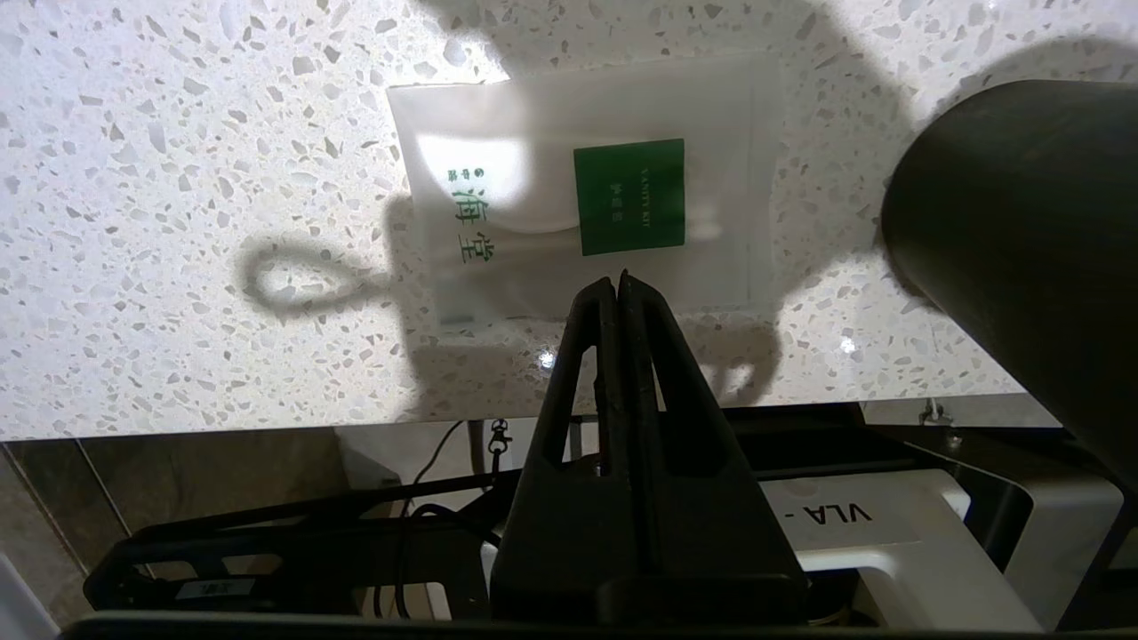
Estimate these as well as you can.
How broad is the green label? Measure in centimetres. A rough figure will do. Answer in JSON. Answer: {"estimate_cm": 3}
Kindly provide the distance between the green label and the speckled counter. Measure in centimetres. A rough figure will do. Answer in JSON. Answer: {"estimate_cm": 12}
